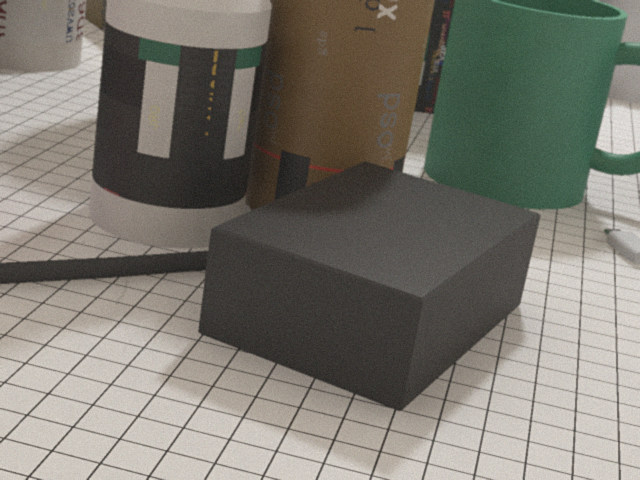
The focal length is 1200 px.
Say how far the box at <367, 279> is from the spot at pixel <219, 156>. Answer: 107 mm
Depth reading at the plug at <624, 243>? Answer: 486 mm
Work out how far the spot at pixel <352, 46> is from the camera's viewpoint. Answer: 420 mm
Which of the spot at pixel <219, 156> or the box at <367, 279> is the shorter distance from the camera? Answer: the box at <367, 279>
